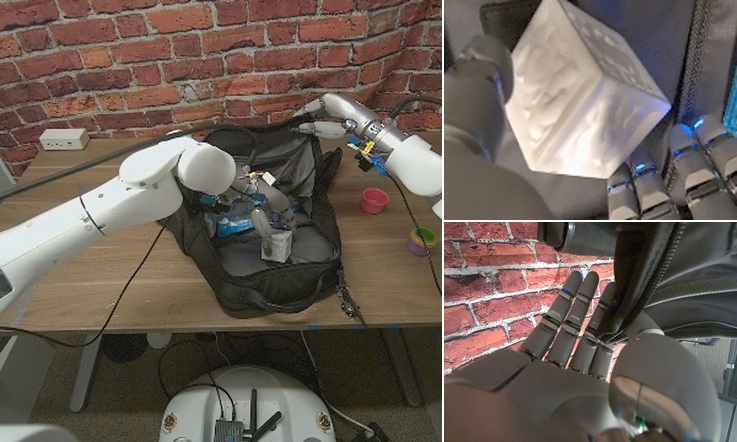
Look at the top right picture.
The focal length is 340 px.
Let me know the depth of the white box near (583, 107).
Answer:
14.3 centimeters
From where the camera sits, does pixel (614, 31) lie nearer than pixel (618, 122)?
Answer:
no
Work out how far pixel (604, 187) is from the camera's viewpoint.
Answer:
24.9 centimeters
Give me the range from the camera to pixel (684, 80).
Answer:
20.1 centimeters
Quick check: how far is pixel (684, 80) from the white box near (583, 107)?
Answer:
8.3 centimeters
